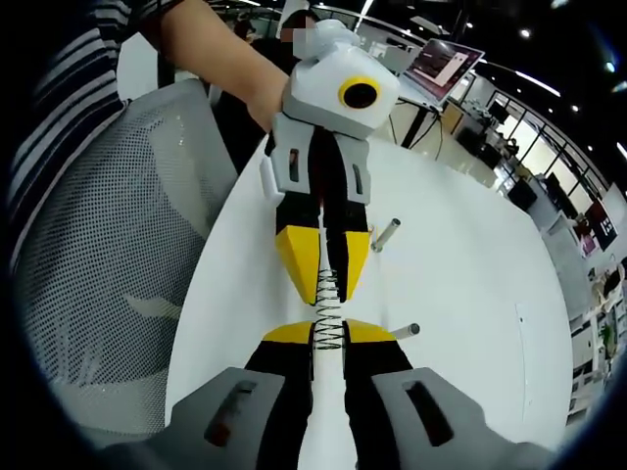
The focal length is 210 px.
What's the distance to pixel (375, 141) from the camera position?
About 0.501 m
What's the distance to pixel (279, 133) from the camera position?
About 0.131 m
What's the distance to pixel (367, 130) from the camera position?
About 0.147 m
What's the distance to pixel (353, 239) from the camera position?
About 0.138 m
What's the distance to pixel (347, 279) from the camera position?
About 0.129 m
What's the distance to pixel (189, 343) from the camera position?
About 0.149 m
